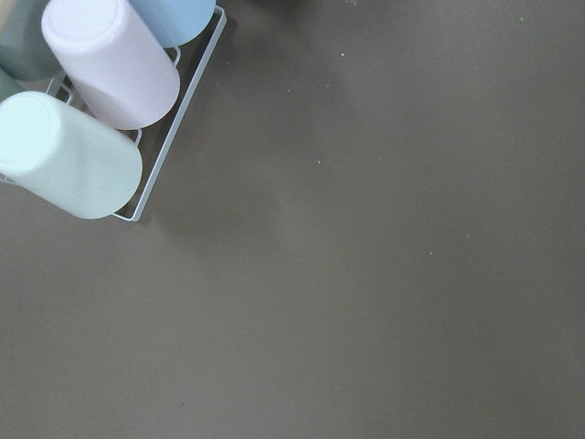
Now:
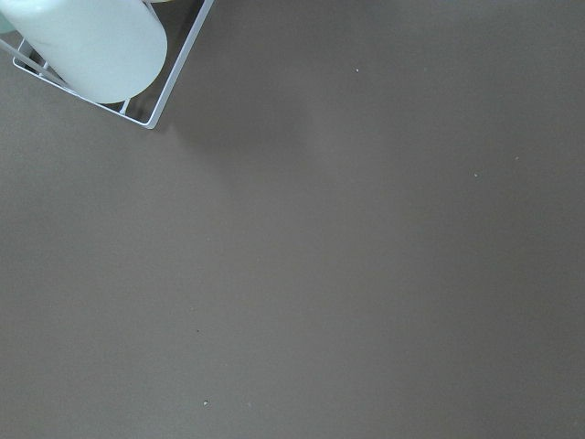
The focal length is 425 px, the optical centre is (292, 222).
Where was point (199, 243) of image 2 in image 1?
[181, 324]
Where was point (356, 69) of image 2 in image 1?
[318, 161]
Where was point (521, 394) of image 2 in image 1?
out of view
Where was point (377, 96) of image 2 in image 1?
[338, 185]
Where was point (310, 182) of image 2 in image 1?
[279, 265]
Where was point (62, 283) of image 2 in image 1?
[59, 365]
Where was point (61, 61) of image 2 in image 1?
[49, 198]
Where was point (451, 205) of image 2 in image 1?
[408, 281]
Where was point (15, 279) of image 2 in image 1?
[18, 362]
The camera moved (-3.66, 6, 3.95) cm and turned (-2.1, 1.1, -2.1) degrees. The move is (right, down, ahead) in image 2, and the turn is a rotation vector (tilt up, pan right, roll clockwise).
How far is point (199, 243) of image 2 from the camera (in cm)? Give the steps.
In image 1: (181, 324)
Lens distortion: small
With the camera's turn undone = (181, 324) rotated by (2.1, -1.1, 2.1) degrees = (170, 304)
Disparity in y = 304 - 243 = 61 px
Pixels from centre = 304 - 222 = 82 px
Depth = (focal length * move down - pixels from centre * move ahead) / disparity = (425 * 6 - 82 * 3.95) / 61 = (2550 - 323.9) / 61 = 2226.1 / 61 = 36.5 cm
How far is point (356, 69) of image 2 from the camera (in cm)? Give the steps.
In image 1: (318, 161)
Lens distortion: small
With the camera's turn undone = (318, 161) rotated by (2.1, -1.1, 2.1) degrees = (312, 146)
Disparity in y = 146 - 69 = 77 px
Pixels from centre = 146 - 222 = -76 px
Depth = (focal length * move down - pixels from centre * move ahead) / disparity = (425 * 6 - (-76) * 3.95) / 77 = (2550 - (-300.2)) / 77 = 2850.2 / 77 = 37.0 cm
